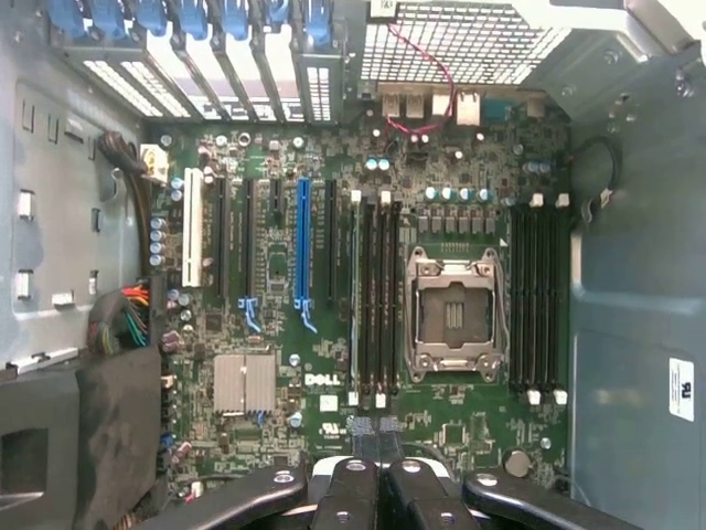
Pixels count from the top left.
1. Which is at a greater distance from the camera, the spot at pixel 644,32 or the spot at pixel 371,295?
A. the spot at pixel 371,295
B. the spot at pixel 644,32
A
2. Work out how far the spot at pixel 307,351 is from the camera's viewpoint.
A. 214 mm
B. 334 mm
B
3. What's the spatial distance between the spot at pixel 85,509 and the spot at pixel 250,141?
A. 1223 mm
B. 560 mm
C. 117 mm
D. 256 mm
D
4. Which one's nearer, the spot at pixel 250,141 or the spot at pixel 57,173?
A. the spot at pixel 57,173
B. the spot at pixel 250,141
A
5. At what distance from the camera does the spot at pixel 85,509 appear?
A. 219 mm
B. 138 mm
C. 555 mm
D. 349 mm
A
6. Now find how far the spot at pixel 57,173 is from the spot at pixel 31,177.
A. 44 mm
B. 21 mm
B
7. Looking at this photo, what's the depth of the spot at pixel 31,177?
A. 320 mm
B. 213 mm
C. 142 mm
B
